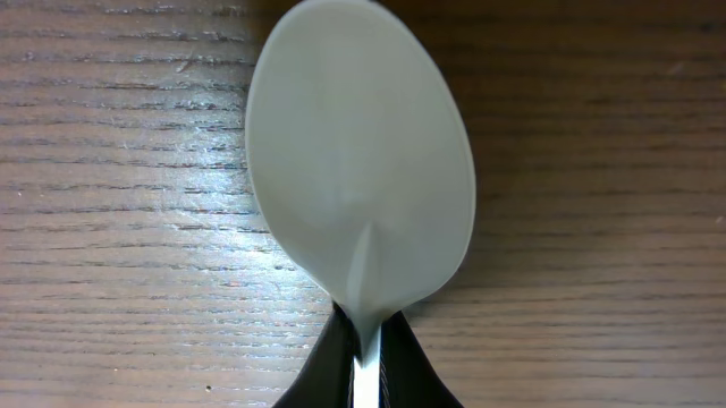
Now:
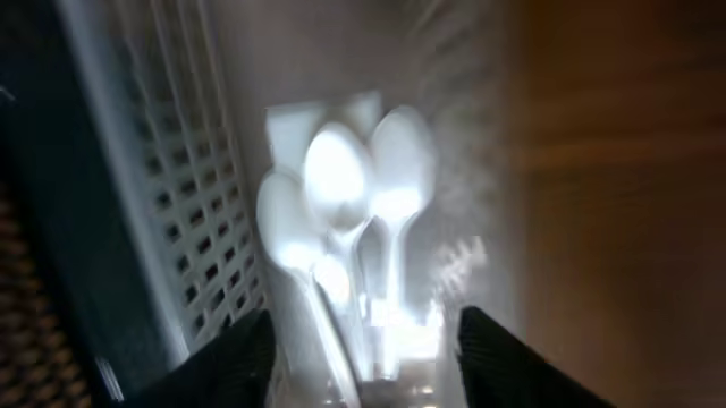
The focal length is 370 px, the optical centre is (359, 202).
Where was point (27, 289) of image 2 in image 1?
out of view
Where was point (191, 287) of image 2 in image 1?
out of view
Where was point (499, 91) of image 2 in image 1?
out of view
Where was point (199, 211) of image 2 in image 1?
out of view
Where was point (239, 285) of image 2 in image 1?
out of view
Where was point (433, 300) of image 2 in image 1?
out of view
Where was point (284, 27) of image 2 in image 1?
out of view
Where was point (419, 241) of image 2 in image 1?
out of view
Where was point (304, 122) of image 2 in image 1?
out of view
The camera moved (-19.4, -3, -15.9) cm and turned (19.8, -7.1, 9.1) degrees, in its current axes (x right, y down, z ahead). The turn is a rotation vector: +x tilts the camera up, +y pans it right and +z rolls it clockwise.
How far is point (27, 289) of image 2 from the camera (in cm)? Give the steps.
Same point in image 1: out of view, so can't triangulate
Estimated depth ≈ 20.6 cm
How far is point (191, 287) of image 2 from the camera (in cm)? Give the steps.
Same point in image 1: out of view, so can't triangulate
Estimated depth ≈ 15.8 cm
